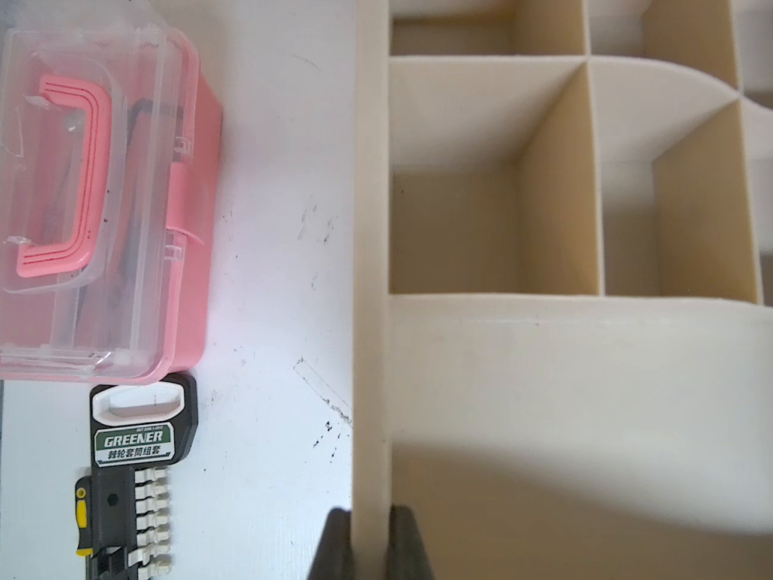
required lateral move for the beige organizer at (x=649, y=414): right
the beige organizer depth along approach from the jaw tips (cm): 4
